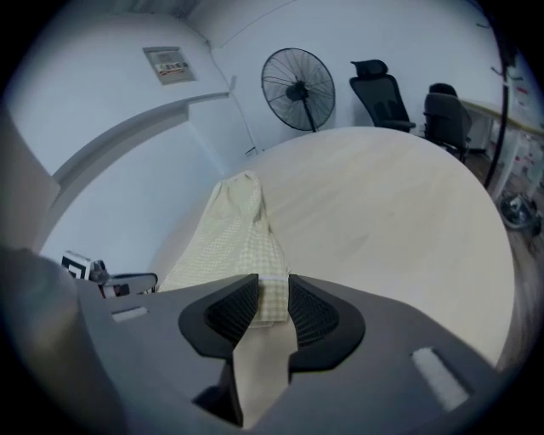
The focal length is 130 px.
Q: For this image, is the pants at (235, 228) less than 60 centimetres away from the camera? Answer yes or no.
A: yes
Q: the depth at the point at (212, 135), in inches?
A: 44.8 inches
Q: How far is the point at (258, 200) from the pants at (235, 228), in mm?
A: 75 millimetres
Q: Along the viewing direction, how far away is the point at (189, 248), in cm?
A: 27.0 centimetres
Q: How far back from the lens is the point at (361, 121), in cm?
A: 108.8 centimetres
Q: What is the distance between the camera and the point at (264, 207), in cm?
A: 26.2 centimetres
